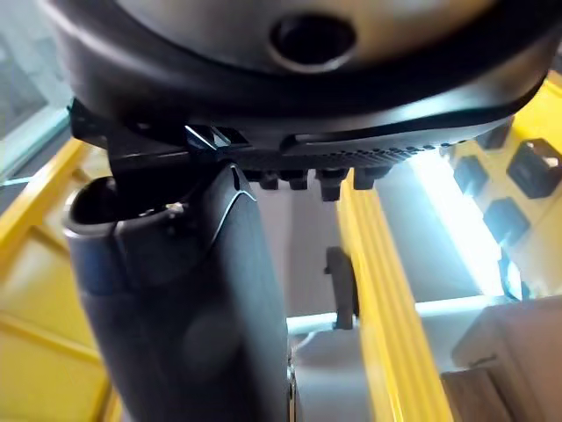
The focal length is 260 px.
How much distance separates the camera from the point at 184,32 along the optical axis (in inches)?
1.72

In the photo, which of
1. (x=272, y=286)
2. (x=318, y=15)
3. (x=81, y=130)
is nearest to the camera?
(x=318, y=15)

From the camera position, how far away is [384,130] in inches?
2.39

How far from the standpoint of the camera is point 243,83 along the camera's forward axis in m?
0.051

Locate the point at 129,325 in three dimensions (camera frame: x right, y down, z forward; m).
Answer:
(-0.033, 0.023, 0.054)

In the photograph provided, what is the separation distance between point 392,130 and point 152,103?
5.2cm

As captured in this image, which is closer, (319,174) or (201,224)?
(201,224)

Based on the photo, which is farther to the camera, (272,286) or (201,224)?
(272,286)

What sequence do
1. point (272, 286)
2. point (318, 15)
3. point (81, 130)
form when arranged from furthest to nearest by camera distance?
point (272, 286) → point (81, 130) → point (318, 15)

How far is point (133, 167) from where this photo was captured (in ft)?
0.205

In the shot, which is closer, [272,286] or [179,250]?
[179,250]

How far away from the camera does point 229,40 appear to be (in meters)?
0.044

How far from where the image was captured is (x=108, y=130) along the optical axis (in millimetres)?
63

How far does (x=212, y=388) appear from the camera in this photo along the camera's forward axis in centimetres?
6.2

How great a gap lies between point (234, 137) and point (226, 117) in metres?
0.012

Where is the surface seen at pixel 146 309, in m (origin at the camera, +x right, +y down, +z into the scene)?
(-0.029, 0.019, 0.054)

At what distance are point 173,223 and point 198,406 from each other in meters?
0.045

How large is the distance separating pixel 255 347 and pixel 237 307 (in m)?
0.014

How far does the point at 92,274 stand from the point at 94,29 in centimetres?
4.4

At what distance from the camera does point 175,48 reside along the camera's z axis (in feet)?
0.153

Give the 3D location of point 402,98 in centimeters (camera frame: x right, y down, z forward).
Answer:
(2.3, -2.3, 5.2)

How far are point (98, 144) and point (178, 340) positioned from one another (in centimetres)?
5.3

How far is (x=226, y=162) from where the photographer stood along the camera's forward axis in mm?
72
